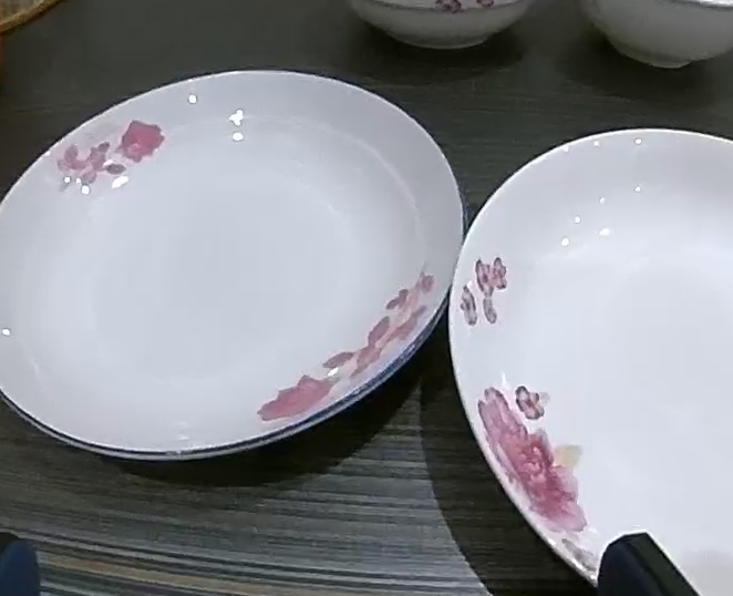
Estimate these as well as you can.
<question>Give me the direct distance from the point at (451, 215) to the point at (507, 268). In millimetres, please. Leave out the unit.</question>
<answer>25</answer>
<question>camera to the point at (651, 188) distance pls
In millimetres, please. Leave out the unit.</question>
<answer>217</answer>
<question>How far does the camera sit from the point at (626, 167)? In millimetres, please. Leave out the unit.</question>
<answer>214</answer>
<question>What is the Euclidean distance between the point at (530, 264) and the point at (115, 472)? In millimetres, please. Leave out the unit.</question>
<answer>140</answer>
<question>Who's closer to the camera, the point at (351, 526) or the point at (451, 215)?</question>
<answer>point at (351, 526)</answer>
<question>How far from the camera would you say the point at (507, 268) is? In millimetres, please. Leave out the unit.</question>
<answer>202</answer>
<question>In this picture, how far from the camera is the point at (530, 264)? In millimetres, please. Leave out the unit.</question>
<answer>209</answer>
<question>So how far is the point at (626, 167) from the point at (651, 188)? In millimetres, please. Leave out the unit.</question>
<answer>12</answer>
